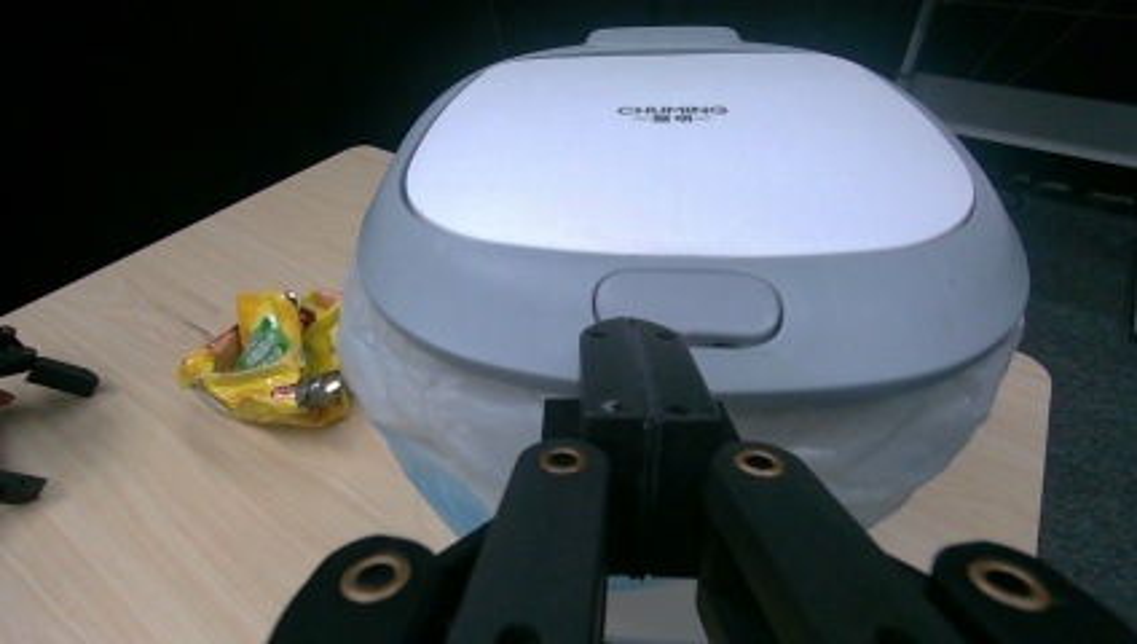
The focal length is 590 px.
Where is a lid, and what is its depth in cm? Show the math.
Pixel: (711, 154)
Edges: (414, 154), (955, 154)
Apparent span = 955 - 414 = 541 px
Actual span ≈ 16.1 cm
Depth = focal length · actual span / apparent span = 590 · 16.1 / 541 = 17.6 cm
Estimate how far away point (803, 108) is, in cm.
19.2
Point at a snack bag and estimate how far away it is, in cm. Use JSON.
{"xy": [261, 371], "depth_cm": 37.9}
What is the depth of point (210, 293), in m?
0.545
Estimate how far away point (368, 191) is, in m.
0.679
